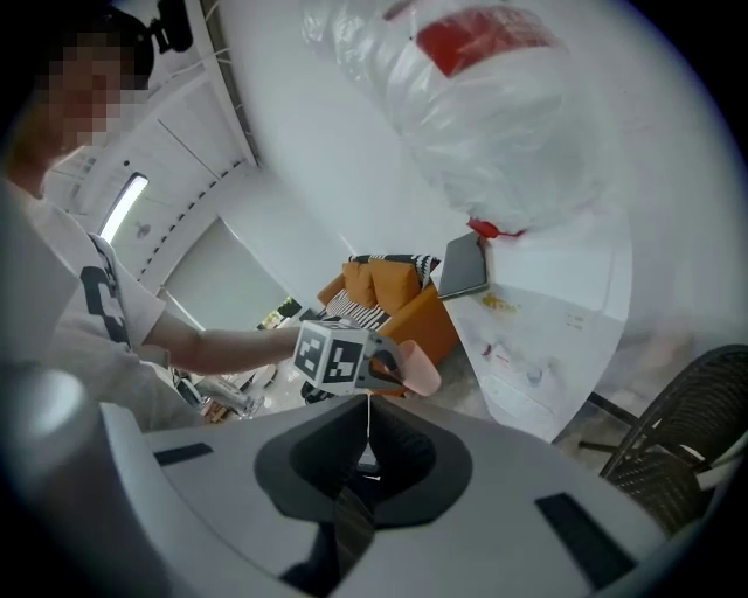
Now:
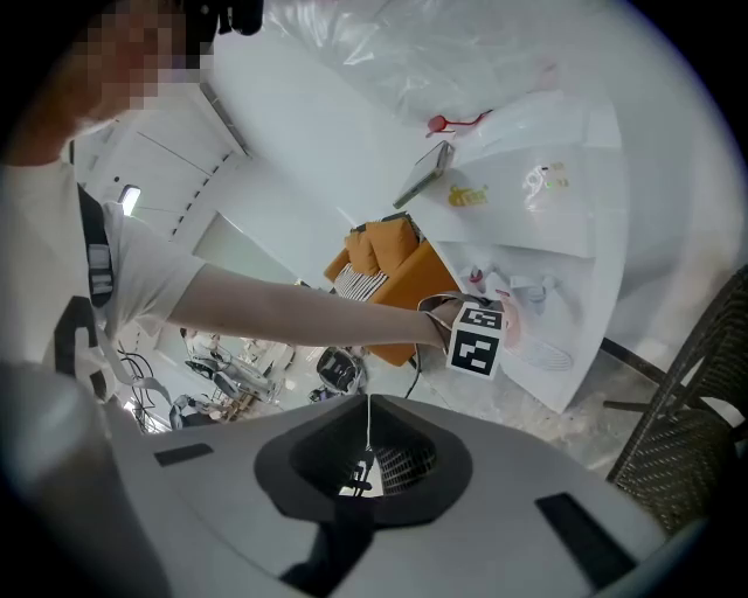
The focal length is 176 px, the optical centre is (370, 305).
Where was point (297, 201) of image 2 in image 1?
[300, 220]
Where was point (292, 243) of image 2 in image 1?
[289, 260]
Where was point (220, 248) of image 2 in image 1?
[215, 251]
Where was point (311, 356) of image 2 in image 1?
[293, 376]
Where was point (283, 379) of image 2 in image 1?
[262, 396]
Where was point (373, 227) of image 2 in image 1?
[376, 262]
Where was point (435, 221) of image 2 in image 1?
[462, 303]
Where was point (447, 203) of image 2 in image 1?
[480, 301]
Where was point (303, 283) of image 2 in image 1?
[293, 300]
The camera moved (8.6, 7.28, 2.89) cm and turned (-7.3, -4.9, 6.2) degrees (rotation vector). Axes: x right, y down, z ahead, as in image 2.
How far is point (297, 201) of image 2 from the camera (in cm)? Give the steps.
In image 1: (300, 220)
Lens distortion: too large to triangulate
Depth: about 239.5 cm
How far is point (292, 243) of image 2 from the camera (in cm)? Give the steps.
In image 1: (289, 260)
Lens distortion: small
With the camera's turn undone = (289, 260) rotated by (7.3, 4.9, -6.2) degrees = (298, 246)
Disparity in x = 298 - 292 = 6 px, too small to triangulate
Depth: about 263.1 cm
